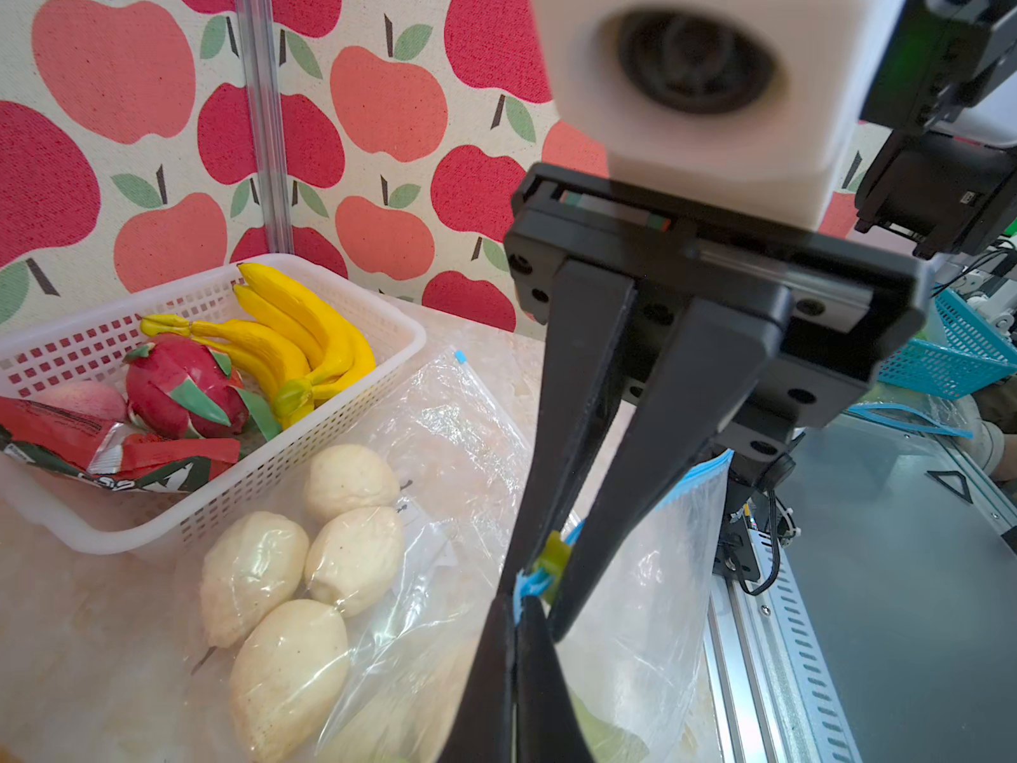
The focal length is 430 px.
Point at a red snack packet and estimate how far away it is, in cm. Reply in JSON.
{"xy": [88, 449], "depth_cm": 29.1}
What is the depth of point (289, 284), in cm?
50.8
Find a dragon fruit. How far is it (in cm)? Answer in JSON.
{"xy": [182, 390], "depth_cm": 40.0}
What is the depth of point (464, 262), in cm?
77.7
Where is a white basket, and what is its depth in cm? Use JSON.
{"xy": [152, 526], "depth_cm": 28.7}
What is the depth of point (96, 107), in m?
0.467
